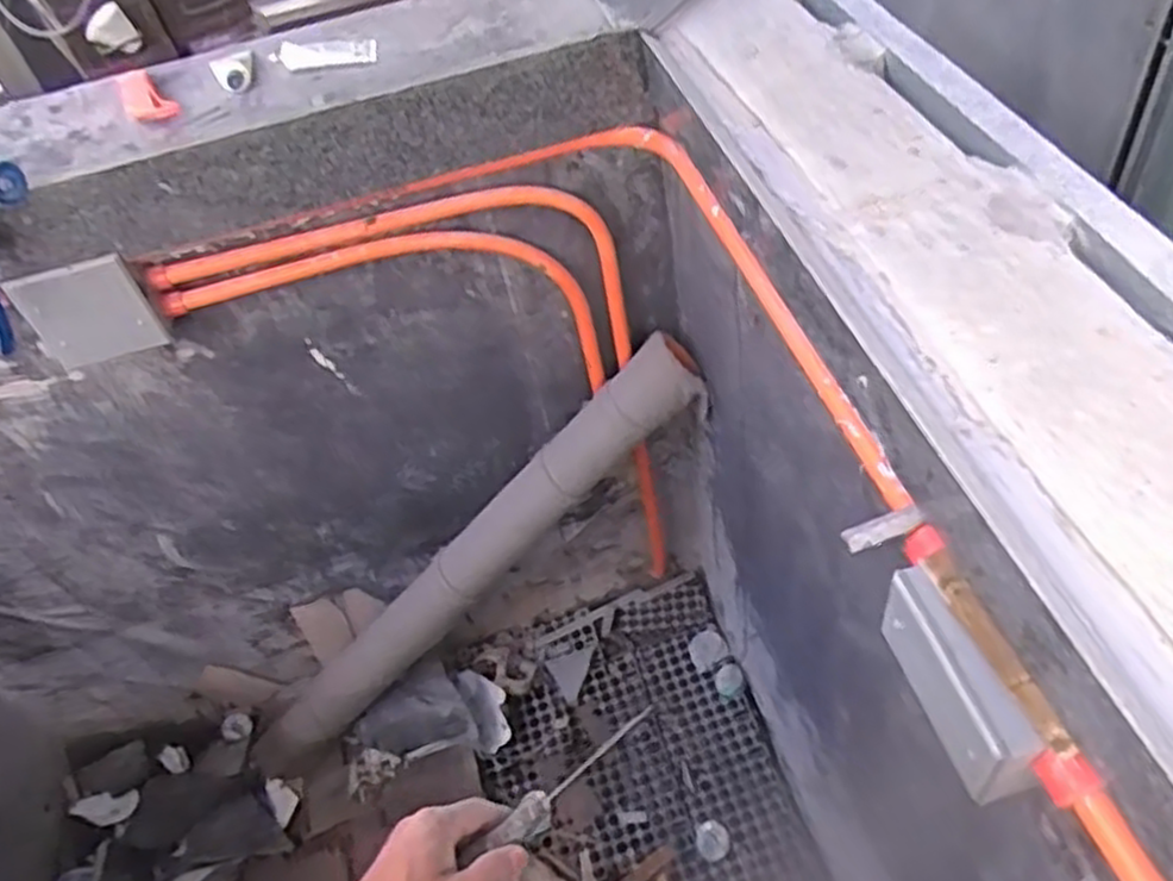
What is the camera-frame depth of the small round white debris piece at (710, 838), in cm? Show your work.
Edge pixels: (712, 819), (712, 863)
Physical size across the line of sight ~ 6.9 cm
Size in the image = 863 - 819 = 44 px
Focal length ~ 880 px
Depth = focal length * physical size / size in the image = 880 * 6.9 / 44 = 138.0 cm
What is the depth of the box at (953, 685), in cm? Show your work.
Edge pixels: (896, 570), (1017, 793)
Physical size across the line of sight ~ 14.5 cm
Size in the image = sqrt((1017 - 896)**2 + (793 - 570)**2) = 254 px
Depth = focal length * physical size / size in the image = 880 * 14.5 / 254 = 50.2 cm
